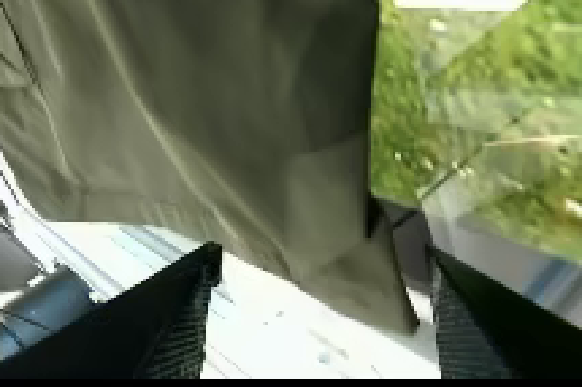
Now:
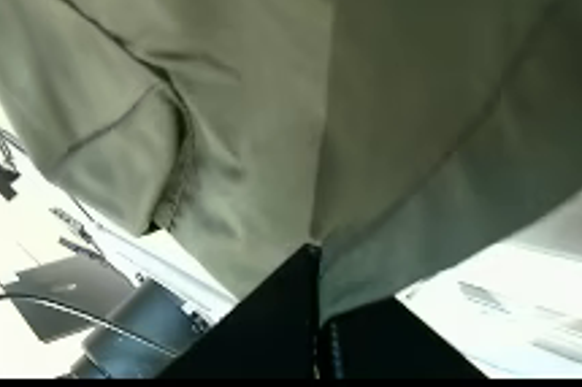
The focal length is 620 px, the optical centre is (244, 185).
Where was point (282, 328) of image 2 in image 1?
on the gripper
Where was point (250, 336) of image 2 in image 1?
on the gripper
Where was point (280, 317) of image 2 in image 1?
on the gripper
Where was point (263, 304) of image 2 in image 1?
on the gripper
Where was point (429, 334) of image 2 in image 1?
on the gripper
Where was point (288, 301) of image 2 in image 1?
on the gripper
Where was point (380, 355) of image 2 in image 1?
on the gripper
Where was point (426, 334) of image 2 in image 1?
on the gripper
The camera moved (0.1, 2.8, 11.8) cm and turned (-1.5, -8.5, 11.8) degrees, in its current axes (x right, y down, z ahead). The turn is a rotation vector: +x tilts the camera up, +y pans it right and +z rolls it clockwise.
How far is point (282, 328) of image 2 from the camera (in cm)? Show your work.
Same point in image 1: it moves with the camera, so can't triangulate
Depth ≈ 11.5 cm
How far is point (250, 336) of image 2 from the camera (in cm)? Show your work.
Same point in image 1: it moves with the camera, so can't triangulate
Depth ≈ 11.2 cm
